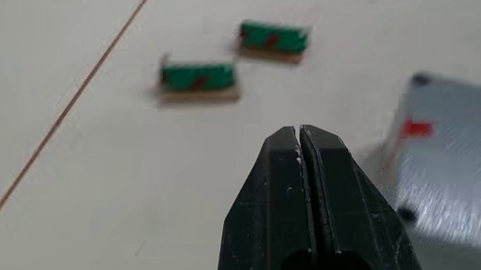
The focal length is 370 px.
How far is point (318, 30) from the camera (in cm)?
26.9
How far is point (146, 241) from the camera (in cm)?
17.6
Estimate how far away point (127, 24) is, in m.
0.279
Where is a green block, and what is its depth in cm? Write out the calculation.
Position in the image: (261, 36)
Opposite edges: (240, 32), (307, 41)
Span in pixels = √((307 − 240)² + (41 − 32)²) = 68 px
Real span ≈ 4.5 cm
Distance = focal length × real span ÷ span in pixels = 370 × 4.5 ÷ 68 = 24.5 cm
